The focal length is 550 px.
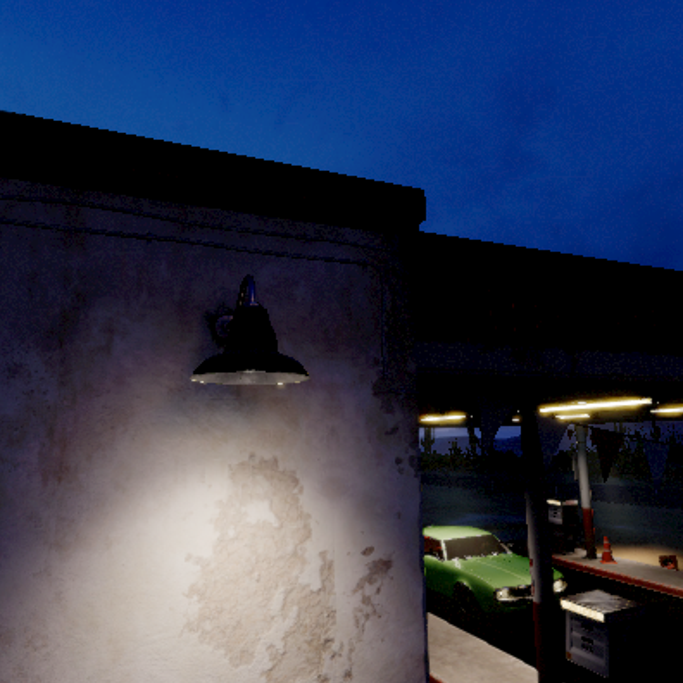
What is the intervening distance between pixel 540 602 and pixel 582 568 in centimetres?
928

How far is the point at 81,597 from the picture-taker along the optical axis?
226 cm

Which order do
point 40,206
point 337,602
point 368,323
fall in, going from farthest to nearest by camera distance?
1. point 368,323
2. point 337,602
3. point 40,206

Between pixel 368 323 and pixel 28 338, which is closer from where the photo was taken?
pixel 28 338

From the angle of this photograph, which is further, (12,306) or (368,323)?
(368,323)

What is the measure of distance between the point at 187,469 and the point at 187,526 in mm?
246

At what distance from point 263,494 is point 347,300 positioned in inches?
42.2

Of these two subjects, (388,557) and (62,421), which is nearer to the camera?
(62,421)

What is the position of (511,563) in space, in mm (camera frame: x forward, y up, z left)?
(11545, -4710, -3609)

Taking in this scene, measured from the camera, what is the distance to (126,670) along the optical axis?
89.6 inches

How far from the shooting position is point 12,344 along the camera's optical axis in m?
2.33

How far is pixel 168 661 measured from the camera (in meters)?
2.34

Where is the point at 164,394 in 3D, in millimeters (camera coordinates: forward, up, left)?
(2517, -239, 796)

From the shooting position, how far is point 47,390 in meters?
2.35

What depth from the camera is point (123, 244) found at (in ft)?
8.41

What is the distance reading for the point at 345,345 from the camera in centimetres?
290

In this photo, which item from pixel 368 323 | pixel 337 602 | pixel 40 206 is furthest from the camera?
pixel 368 323

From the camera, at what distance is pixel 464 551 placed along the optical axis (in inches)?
481

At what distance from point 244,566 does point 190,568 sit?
235 millimetres

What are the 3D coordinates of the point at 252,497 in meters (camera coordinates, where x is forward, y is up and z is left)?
(2.58, -0.73, 0.41)

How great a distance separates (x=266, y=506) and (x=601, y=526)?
22082mm

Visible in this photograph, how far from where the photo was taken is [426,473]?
63479mm

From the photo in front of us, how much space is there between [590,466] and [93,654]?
166ft
